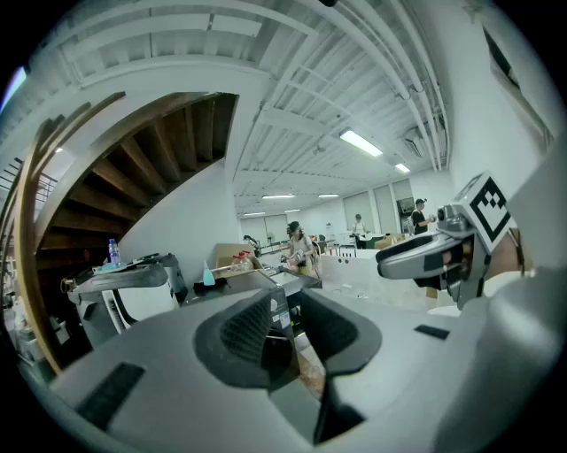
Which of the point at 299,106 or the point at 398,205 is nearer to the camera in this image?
the point at 299,106

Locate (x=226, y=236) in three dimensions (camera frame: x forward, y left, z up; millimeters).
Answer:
(2041, 955, -185)

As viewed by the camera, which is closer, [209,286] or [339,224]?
[209,286]

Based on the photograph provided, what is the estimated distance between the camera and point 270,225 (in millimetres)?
6748

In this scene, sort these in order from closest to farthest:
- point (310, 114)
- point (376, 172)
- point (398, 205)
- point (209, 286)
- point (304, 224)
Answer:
point (209, 286) → point (310, 114) → point (376, 172) → point (398, 205) → point (304, 224)

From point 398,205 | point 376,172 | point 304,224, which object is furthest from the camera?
point 304,224

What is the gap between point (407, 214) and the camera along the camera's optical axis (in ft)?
14.737

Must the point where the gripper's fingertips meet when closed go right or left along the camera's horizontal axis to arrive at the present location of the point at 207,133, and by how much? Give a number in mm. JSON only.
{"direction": "left", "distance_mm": 894}

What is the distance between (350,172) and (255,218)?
186.96 inches

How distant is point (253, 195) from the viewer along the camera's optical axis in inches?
192.30

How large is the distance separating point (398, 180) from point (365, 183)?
1580 millimetres

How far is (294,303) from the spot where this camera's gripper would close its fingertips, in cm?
130.0

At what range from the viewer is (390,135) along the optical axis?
192.8 cm

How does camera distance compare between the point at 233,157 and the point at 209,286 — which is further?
the point at 233,157

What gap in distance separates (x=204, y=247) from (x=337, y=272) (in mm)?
3077

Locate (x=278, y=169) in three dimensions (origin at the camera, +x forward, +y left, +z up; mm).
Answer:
(3138, 176, 1373)

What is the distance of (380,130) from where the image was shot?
1797 mm

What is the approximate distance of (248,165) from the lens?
2683mm

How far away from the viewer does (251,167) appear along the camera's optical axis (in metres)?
2.767

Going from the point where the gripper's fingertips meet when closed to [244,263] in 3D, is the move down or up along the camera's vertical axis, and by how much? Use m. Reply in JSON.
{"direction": "down", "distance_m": 0.369}

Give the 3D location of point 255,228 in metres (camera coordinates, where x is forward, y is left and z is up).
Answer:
(6.559, 1.503, -0.176)

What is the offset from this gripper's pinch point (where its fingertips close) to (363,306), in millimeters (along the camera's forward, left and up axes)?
(-40, -42, 1)

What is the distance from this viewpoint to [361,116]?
1496 mm

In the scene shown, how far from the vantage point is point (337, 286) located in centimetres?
295.8

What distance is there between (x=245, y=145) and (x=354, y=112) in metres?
1.605

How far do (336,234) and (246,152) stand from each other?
5319 mm

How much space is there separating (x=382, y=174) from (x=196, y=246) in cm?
579.1
